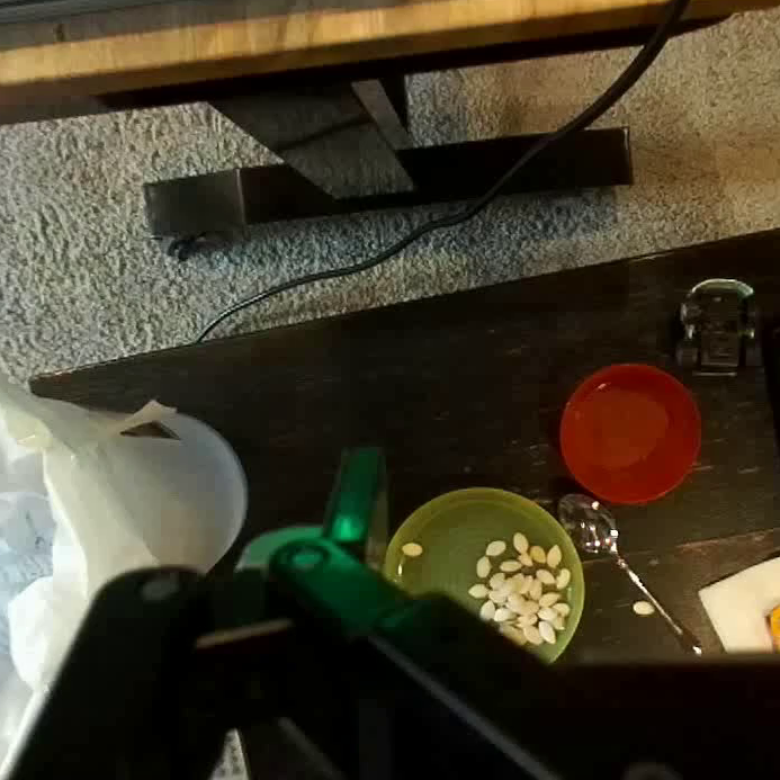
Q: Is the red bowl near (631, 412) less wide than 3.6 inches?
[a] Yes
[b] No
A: [b]
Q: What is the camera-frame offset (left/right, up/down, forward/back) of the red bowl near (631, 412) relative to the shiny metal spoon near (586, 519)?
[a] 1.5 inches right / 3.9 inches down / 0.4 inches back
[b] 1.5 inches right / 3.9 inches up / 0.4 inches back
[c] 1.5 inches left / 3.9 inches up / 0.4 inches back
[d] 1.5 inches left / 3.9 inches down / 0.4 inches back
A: [b]
